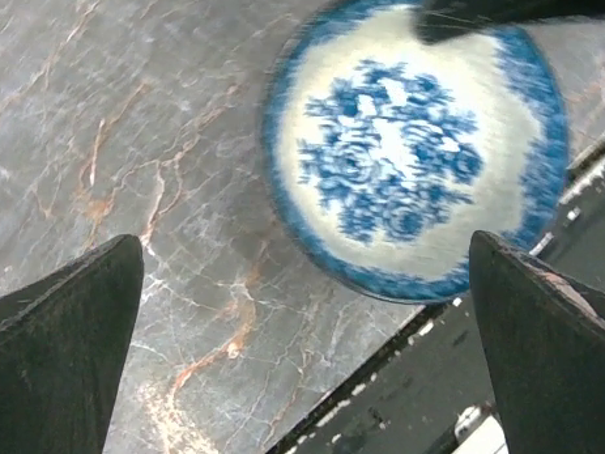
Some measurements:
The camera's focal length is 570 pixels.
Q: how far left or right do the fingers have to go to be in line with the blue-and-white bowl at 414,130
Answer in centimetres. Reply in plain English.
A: The lateral shift required before the jaws line up with the blue-and-white bowl at 414,130 is 4.8 centimetres to the right.
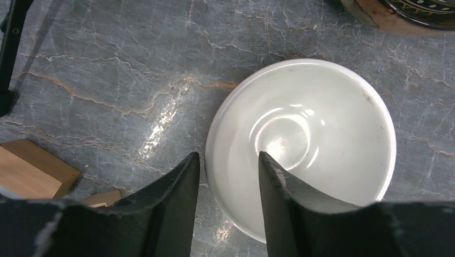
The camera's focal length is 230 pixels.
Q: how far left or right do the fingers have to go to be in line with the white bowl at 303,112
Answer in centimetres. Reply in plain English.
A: The lateral shift required before the jaws line up with the white bowl at 303,112 is 5.5 centimetres to the right.
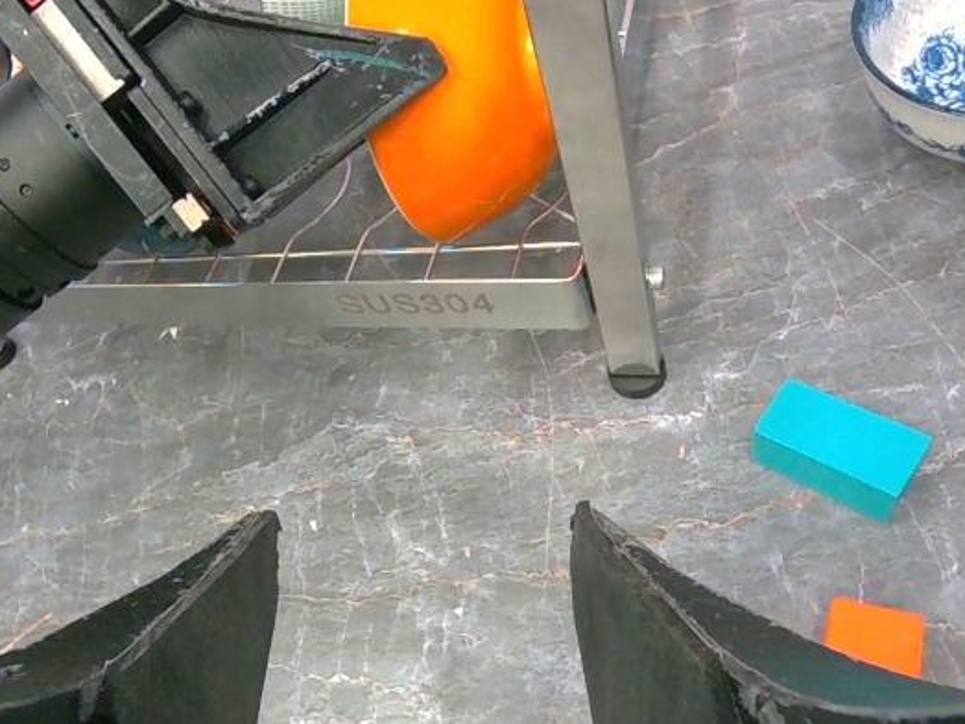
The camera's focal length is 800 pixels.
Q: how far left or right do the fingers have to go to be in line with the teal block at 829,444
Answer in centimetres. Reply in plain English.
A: The lateral shift required before the jaws line up with the teal block at 829,444 is 13.6 centimetres to the right.
